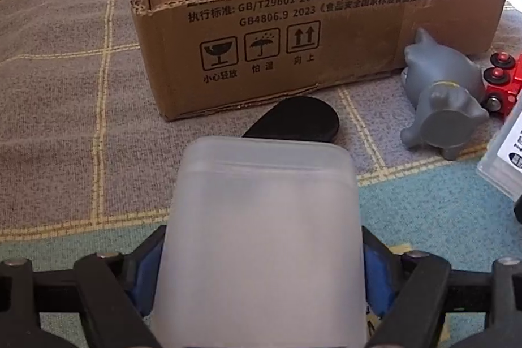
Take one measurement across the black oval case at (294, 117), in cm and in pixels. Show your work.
Real span ≈ 4.4 cm
Edge pixels: (261, 116), (339, 120)
Apparent span = √((339 − 261)² + (120 − 116)²) = 78 px
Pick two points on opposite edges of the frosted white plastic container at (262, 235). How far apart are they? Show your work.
Real span ≈ 5.7 cm
Edge pixels: (163, 248), (362, 247)
Apparent span = √((362 − 163)² + (248 − 247)²) = 199 px
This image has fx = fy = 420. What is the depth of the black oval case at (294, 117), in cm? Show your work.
Distance from the camera = focal length × real span / apparent span = 420 × 4.4 / 78 = 23.7 cm
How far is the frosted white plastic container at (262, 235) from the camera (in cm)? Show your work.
Distance from the camera = focal length × real span / apparent span = 420 × 5.7 / 199 = 12.0 cm
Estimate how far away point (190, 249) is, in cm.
11.2
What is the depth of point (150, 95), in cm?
26.6
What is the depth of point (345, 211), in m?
0.12
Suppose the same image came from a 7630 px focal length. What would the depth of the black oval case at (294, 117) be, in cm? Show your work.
Distance from the camera = focal length × real span / apparent span = 7630 × 4.4 / 78 = 430.4 cm
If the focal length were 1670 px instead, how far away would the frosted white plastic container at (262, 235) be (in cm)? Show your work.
Distance from the camera = focal length × real span / apparent span = 1670 × 5.7 / 199 = 47.8 cm
